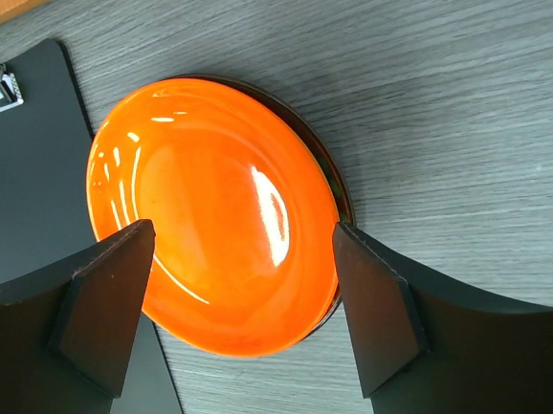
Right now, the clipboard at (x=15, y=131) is 22.0 cm from the gripper tips.
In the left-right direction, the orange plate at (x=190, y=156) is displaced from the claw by 2.7 cm left.
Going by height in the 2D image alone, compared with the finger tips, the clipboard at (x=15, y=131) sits higher.
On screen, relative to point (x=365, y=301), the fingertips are higher.
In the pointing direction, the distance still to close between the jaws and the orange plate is 5.4 cm.
